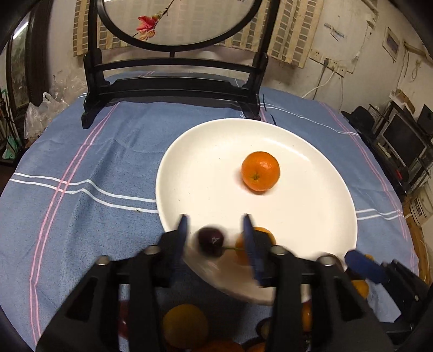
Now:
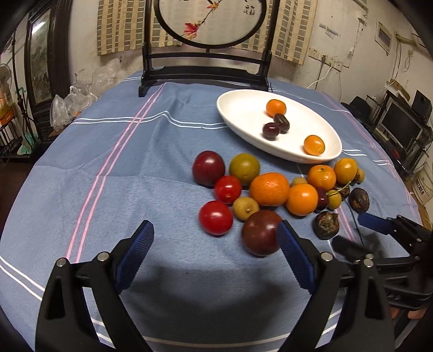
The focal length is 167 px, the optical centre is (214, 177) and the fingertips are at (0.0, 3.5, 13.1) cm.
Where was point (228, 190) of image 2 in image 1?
out of view
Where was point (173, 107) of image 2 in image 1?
[106, 163]
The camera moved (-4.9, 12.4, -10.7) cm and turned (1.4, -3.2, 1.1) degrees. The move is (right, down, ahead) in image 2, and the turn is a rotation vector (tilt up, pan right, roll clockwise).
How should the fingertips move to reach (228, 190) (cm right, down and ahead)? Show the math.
Match in image 1: out of view, so can't triangulate
Estimated depth ~ 16.2 cm
Right of the camera = (x - centre x) * depth / focal length = (228 - 214) * 16.2 / 167 = 1.4 cm
Down from the camera = (y - centre y) * depth / focal length = (190 - 177) * 16.2 / 167 = 1.3 cm
Offset = (right, down, depth) - fingertips = (1.4, 1.3, 16.2) - (0.0, 3.5, 13.1) = (1.4, -2.2, 3.1) cm
Between the fingers? no
